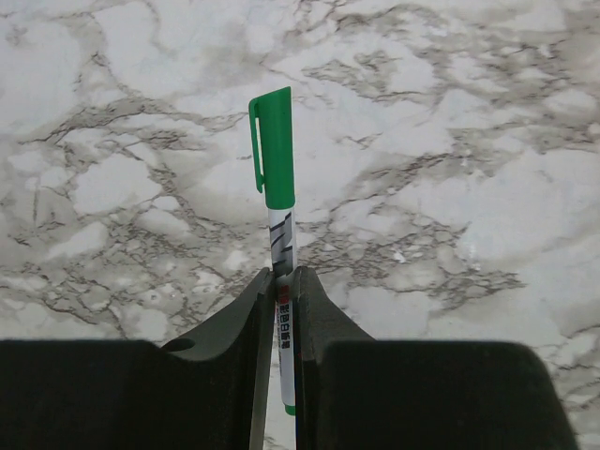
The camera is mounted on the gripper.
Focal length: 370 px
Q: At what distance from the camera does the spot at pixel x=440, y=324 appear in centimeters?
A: 24.9 cm
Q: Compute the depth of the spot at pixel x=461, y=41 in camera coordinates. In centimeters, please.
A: 28.4 cm
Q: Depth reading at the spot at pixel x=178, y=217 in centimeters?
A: 24.9 cm
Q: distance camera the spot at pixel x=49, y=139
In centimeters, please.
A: 25.2 cm
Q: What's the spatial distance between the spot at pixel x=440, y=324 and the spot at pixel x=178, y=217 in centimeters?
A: 19.2 cm
